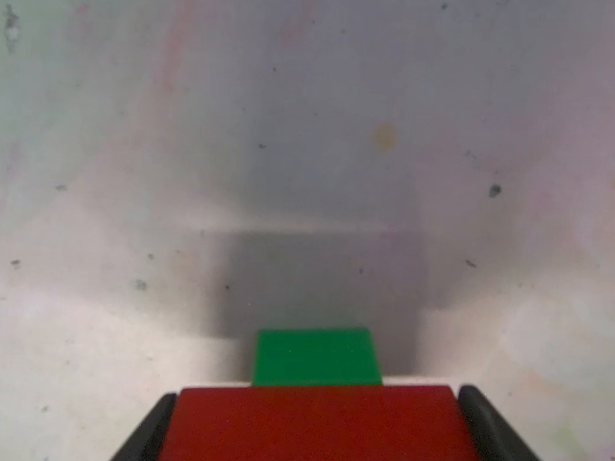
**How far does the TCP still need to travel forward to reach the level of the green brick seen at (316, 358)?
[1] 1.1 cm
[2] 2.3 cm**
[1]

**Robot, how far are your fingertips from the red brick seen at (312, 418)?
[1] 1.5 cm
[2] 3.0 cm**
[1]

